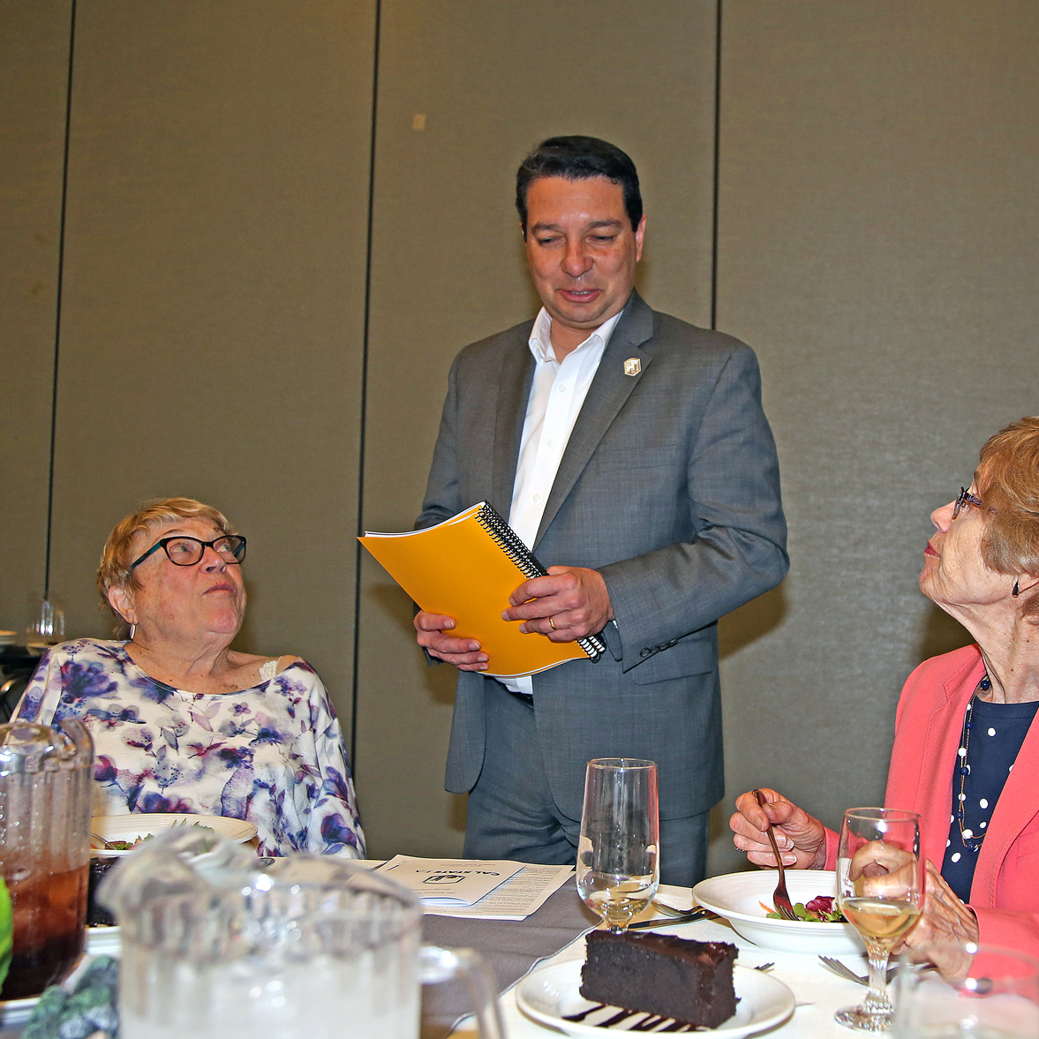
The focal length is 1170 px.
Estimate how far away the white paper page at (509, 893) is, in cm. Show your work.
Edge pixels: (440, 914), (574, 866)
Physical size ≈ 18.5 cm
Size in pixels = √((574 − 440)² + (914 − 866)²) = 142 px
Depth = focal length × physical size ÷ size in pixels = 1170 × 18.5 ÷ 142 = 152.4 cm
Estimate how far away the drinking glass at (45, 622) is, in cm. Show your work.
Edge pixels: (39, 596), (39, 651)
Physical size ≈ 21.3 cm
Size in pixels = 651 − 596 = 55 px
Depth = focal length × physical size ÷ size in pixels = 1170 × 21.3 ÷ 55 = 453.1 cm
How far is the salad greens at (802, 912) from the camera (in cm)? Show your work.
Edge pixels: (762, 907), (840, 909)
Physical size ≈ 9.1 cm
Size in pixels = √((840 − 762)² + (909 − 907)²) = 78 px
Depth = focal length × physical size ÷ size in pixels = 1170 × 9.1 ÷ 78 = 136.5 cm
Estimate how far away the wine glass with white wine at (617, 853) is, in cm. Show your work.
Edge pixels: (618, 758), (617, 928)
Physical size ≈ 17.6 cm
Size in pixels = √((618 − 617)² + (928 − 758)²) = 170 px
Depth = focal length × physical size ÷ size in pixels = 1170 × 17.6 ÷ 170 = 121.1 cm
